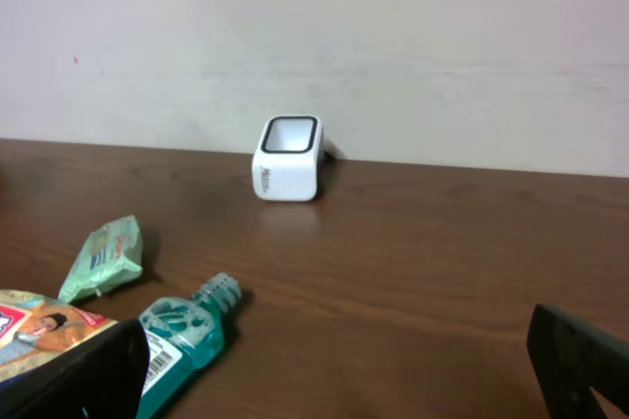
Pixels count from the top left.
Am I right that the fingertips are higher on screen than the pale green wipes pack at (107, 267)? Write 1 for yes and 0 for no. 0.
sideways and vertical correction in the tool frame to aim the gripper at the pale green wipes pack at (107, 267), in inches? Move 8.5 in left and 5.2 in down.
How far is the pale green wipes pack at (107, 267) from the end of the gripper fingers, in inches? That's about 13.6 in.
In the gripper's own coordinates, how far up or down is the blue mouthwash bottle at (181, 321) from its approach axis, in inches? It's 4.9 in down.
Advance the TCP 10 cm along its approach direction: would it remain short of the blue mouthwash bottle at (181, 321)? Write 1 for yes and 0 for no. 1
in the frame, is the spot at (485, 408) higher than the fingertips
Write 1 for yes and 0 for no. 0.
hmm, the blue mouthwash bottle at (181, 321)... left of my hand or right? The blue mouthwash bottle at (181, 321)? left.
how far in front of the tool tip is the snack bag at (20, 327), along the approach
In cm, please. It's 15.3 cm.
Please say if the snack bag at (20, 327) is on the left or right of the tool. That's left.
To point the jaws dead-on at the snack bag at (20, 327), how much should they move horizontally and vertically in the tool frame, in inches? Go 9.5 in left and 5.3 in down.
